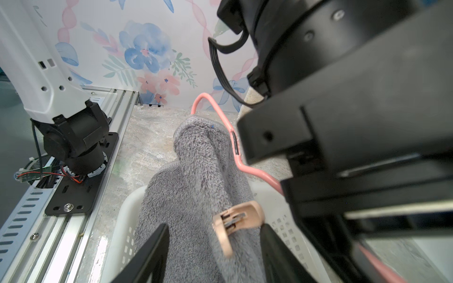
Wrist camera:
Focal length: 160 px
Left or right of the gripper: the grey towel @ 195,172?
=> Left
From the fingertips, how far forward (along the gripper axis) is the grey towel @ 195,172? Round it.
=> 4cm
How far is the grey towel @ 195,172 displaced vertically from the end effector's aim, in the end effector frame? Round it.
=> 1cm up
